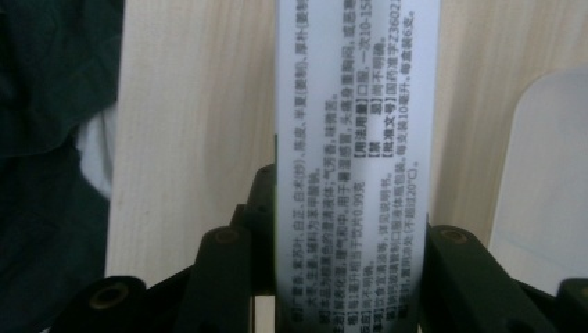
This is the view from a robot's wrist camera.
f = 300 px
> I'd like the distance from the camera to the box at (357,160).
The distance between the lens and the box at (357,160) is 6.1 centimetres.
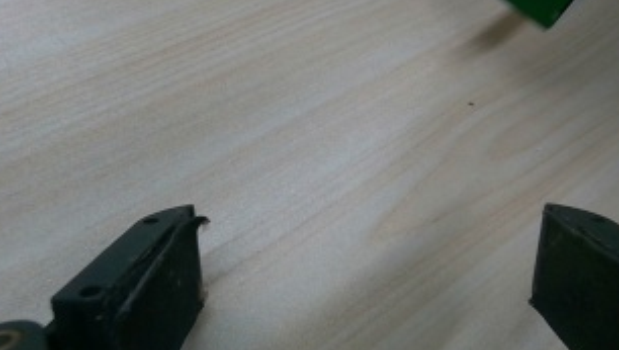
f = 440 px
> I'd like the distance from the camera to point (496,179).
The distance between the lens and point (496,179) is 13.5 centimetres.
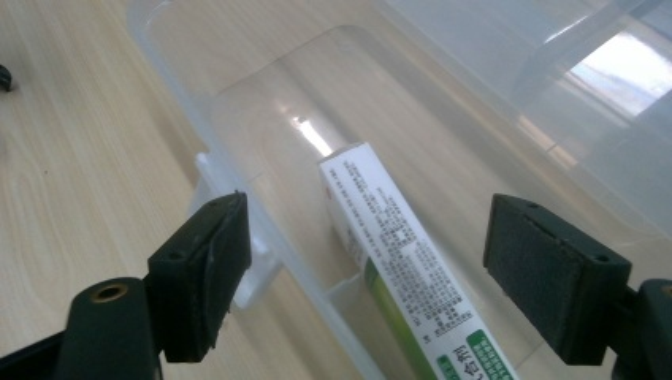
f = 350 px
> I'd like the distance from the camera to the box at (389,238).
The distance between the lens and the box at (389,238) is 14.7 centimetres.
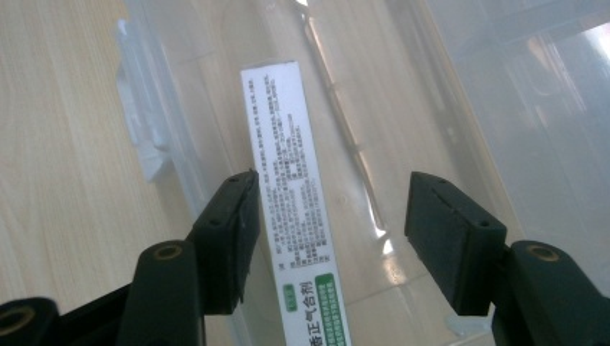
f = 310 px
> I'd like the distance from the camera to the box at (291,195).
The distance between the lens and the box at (291,195) is 13.4 centimetres.
